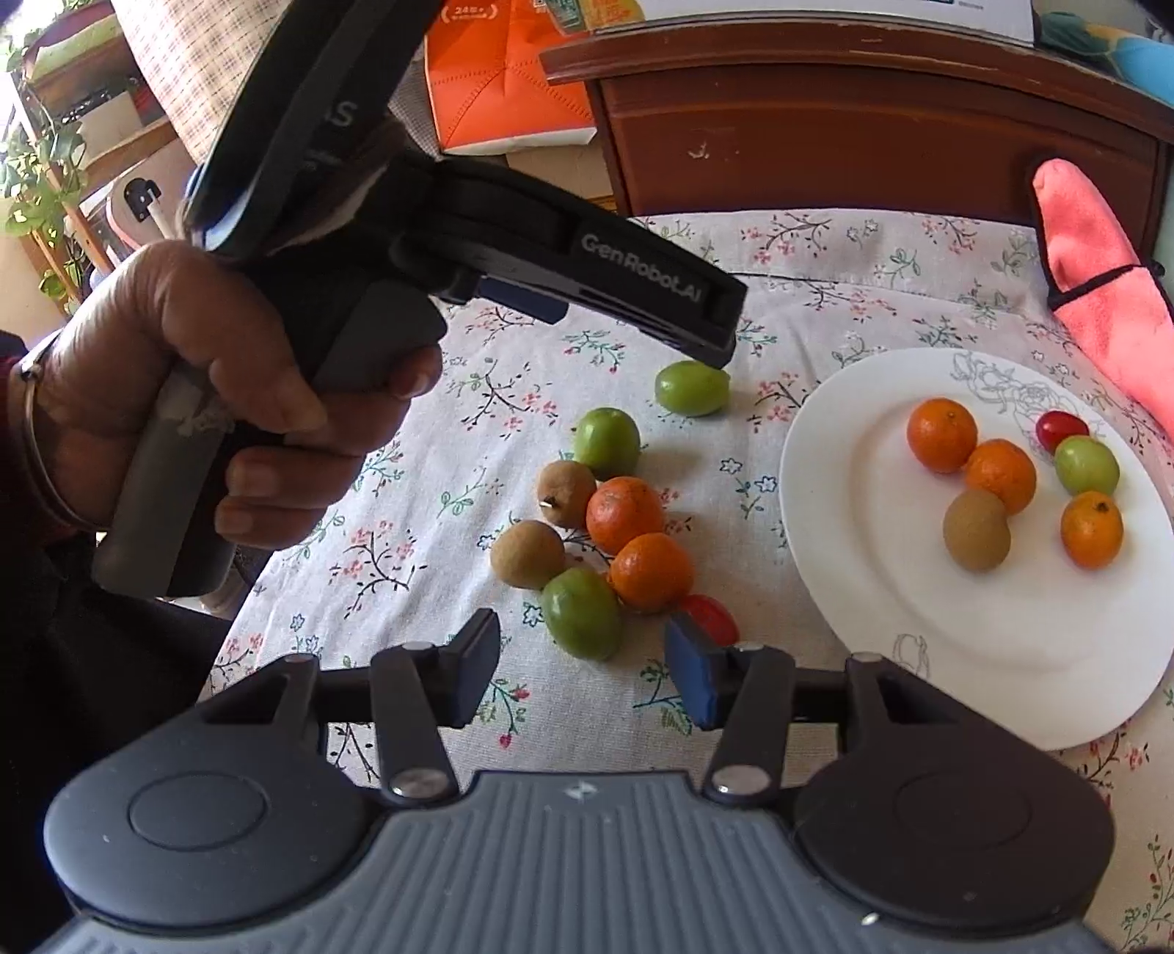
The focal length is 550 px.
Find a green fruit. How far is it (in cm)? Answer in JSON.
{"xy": [580, 607], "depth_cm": 18.9}
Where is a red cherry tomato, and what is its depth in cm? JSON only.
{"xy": [1045, 428], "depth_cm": 19.1}
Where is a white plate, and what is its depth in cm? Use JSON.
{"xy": [870, 551], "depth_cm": 19.0}
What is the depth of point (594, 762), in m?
0.174
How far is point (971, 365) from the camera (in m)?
0.233
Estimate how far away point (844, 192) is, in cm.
31.7
